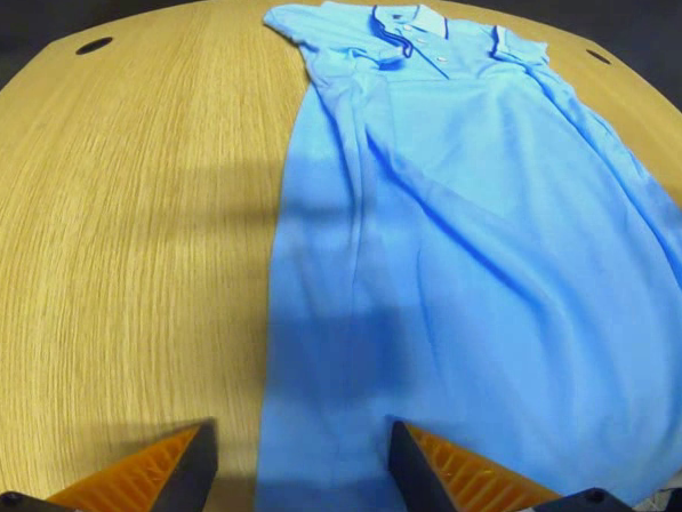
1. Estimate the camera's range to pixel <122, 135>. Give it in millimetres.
Estimated at 231 mm.
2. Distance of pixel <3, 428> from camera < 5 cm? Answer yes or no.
No.
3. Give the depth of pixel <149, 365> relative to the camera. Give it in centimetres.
Maybe 15.0 cm.
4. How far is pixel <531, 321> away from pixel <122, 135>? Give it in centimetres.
Somewhere around 30.6 cm.
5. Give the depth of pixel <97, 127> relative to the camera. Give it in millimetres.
I'd estimate 237 mm.
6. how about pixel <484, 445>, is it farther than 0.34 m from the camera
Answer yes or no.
No.
